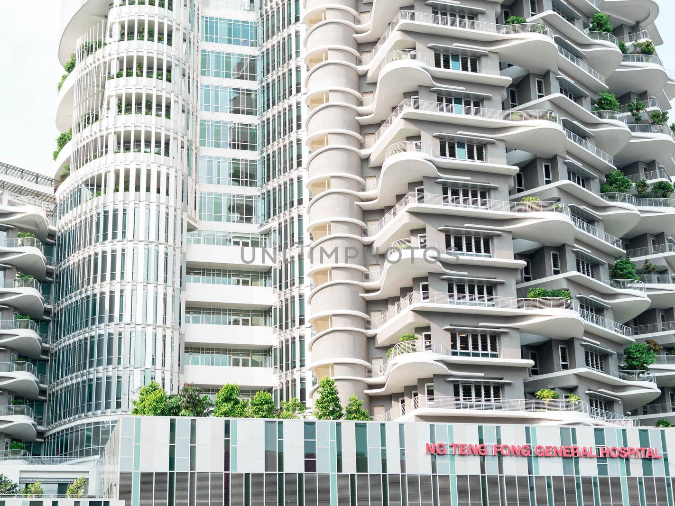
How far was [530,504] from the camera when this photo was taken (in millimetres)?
73647

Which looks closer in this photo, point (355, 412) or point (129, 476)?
point (129, 476)

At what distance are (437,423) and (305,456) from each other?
11.0 metres

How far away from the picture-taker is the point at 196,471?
6861 cm

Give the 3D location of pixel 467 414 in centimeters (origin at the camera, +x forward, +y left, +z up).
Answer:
(7876, -1072, -1335)

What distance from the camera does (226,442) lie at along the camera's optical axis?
6990cm

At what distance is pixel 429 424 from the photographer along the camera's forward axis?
74.7m

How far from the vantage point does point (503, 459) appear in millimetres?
74544

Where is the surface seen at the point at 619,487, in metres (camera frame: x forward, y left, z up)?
(75.75, -22.38, -18.67)

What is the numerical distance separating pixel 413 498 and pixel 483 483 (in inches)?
228

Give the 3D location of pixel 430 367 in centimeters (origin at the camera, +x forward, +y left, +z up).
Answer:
(7917, -770, -952)

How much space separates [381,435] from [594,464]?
17.5 m

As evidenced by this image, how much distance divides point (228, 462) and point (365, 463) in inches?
412

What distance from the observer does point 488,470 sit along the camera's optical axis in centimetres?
7406

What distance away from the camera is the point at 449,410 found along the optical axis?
78587 millimetres

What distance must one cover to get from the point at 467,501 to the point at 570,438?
1014 centimetres

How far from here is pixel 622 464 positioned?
76.3 m

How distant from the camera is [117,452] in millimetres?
68677

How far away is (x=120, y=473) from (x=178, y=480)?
13.3ft
